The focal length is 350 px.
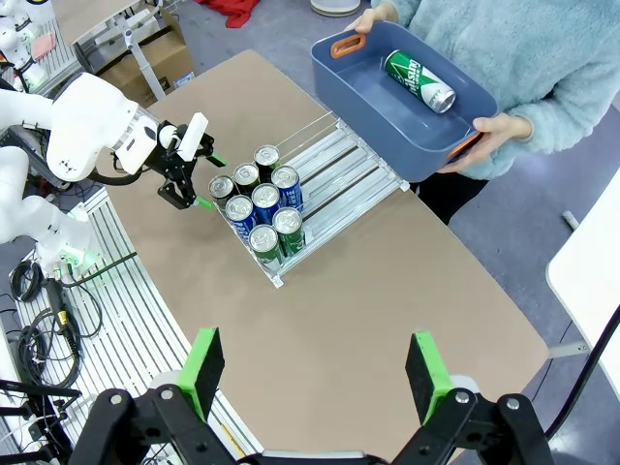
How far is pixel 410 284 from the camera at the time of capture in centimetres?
70.1

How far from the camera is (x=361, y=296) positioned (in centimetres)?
69.8

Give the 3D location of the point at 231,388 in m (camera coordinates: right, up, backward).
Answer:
(-0.156, -0.297, -0.643)

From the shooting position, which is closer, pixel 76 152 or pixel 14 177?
pixel 76 152

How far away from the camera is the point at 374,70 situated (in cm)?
68.4

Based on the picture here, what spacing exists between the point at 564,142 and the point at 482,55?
0.23 meters

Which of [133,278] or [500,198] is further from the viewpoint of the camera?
[500,198]

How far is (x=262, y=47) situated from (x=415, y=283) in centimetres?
213.4

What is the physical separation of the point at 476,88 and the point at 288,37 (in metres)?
2.10

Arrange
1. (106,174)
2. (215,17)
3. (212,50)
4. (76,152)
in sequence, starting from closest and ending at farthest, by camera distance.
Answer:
(76,152)
(106,174)
(212,50)
(215,17)

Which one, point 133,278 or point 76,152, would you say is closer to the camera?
point 76,152

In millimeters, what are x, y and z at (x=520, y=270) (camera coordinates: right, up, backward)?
(1117, -163, -1610)

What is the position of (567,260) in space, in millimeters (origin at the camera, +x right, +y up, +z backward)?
(642, -50, -702)

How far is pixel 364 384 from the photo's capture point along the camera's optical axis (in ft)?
2.08

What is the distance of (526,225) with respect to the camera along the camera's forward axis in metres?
1.69

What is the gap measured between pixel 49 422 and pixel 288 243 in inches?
34.74

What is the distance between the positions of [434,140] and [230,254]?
1.583 feet

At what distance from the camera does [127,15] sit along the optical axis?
6.592 ft

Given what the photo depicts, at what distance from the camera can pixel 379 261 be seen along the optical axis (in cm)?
72.2

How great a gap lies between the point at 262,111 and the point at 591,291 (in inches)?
38.74

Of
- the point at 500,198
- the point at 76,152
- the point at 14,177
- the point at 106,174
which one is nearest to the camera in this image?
the point at 76,152

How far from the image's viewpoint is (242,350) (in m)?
0.67

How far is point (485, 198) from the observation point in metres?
1.75
